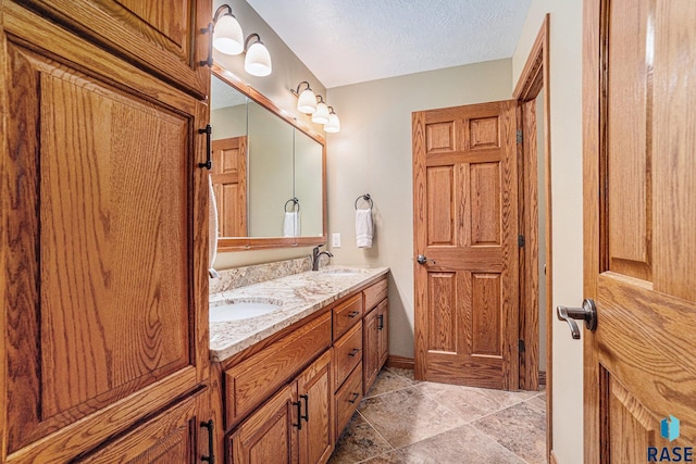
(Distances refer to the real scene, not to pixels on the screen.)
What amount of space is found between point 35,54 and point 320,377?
1.31 m

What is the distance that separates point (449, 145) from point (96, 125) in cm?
224

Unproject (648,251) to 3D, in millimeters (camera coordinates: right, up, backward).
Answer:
(525, -34, -536)

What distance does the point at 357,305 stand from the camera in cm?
185

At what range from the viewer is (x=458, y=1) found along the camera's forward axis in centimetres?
179

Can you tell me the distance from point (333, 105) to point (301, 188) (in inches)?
37.3

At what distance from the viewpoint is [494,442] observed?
5.53 ft

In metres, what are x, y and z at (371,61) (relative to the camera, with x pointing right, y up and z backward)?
(0.18, 1.34, -2.41)

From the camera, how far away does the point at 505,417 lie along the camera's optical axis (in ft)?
6.26

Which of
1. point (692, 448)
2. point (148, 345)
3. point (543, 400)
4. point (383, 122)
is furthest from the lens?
point (383, 122)

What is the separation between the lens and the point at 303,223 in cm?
243

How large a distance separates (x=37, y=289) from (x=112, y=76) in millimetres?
400

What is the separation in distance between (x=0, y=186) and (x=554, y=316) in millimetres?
1780

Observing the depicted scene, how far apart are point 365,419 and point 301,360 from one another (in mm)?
998

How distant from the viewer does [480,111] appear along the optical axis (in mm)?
2289

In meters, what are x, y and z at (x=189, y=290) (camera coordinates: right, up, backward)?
(-0.39, -0.14, -0.75)

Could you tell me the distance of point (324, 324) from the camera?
139 centimetres

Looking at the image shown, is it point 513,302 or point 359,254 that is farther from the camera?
point 359,254

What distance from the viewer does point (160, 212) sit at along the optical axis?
2.24ft

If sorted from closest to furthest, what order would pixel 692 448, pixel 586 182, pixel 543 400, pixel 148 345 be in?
pixel 692 448 < pixel 148 345 < pixel 586 182 < pixel 543 400

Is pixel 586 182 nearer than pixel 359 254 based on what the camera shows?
Yes

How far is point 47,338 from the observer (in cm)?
48

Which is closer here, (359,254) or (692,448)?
(692,448)
